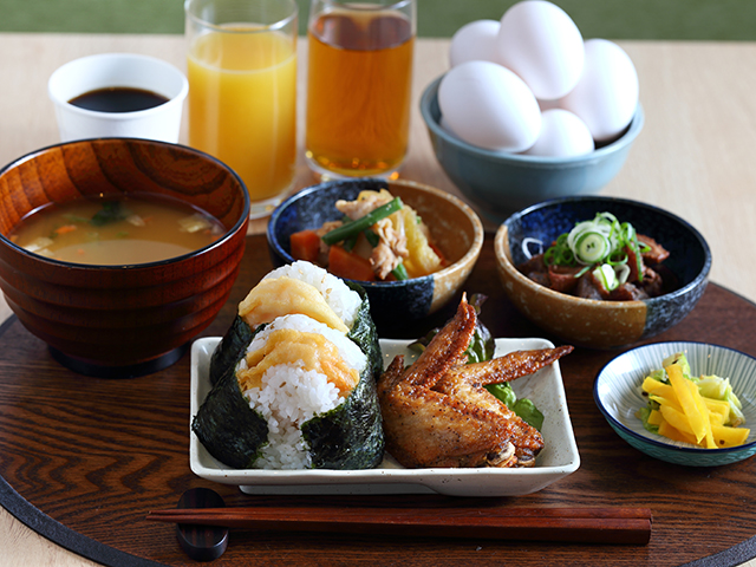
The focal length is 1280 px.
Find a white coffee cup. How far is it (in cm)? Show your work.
Pixel: (118, 78)
Edges: (49, 93), (184, 98)
Apparent size = sqrt((184 - 49)^2 + (98 - 93)^2) = 135 px
Real size ≈ 8.0 cm
Distance = focal length * real size / apparent size = 1280 * 8.0 / 135 = 75.9 cm
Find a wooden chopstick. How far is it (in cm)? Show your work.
Pixel: (434, 521)
Edges: (147, 517), (650, 528)
Apparent size = sqrt((650 - 147)^2 + (528 - 517)^2) = 503 px
Real size ≈ 22.4 cm
Distance = focal length * real size / apparent size = 1280 * 22.4 / 503 = 57.0 cm
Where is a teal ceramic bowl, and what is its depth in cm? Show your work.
Pixel: (520, 171)
Edges: (437, 157), (614, 174)
Apparent size = sqrt((614 - 437)^2 + (174 - 157)^2) = 178 px
Real size ≈ 10.8 cm
Distance = focal length * real size / apparent size = 1280 * 10.8 / 178 = 77.7 cm
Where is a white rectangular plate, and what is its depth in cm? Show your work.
Pixel: (395, 471)
Edges: (189, 454), (572, 440)
Apparent size = sqrt((572 - 189)^2 + (454 - 440)^2) = 383 px
Real size ≈ 17.3 cm
Distance = focal length * real size / apparent size = 1280 * 17.3 / 383 = 57.8 cm
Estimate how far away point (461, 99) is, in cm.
76.3
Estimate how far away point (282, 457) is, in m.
0.567
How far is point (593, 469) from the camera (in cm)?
61.5
